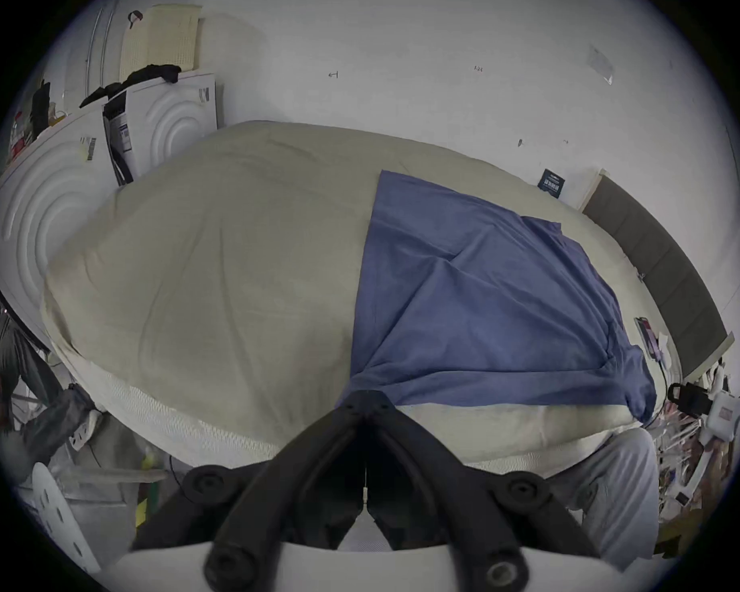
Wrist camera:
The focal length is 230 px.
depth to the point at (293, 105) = 32.8 in.
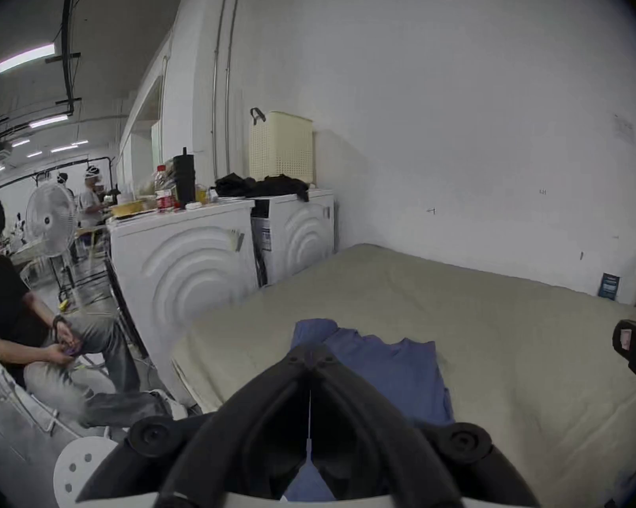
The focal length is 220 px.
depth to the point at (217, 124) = 57.5 in.
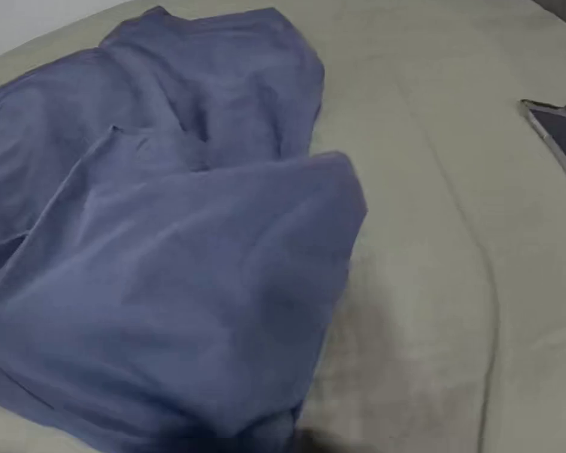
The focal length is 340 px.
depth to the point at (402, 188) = 7.6 in.
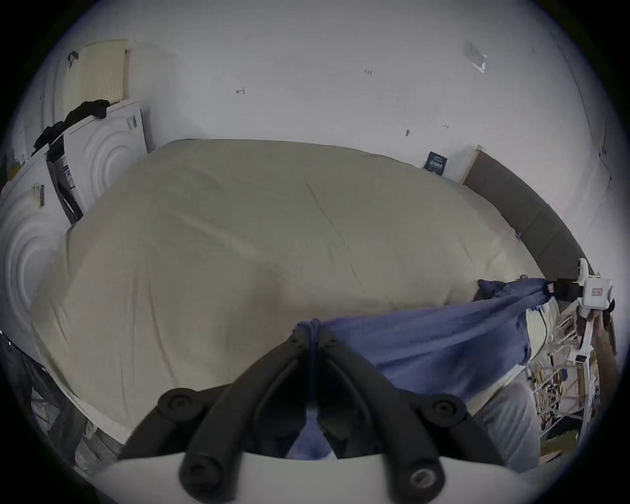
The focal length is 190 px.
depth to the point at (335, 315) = 10.6 in.
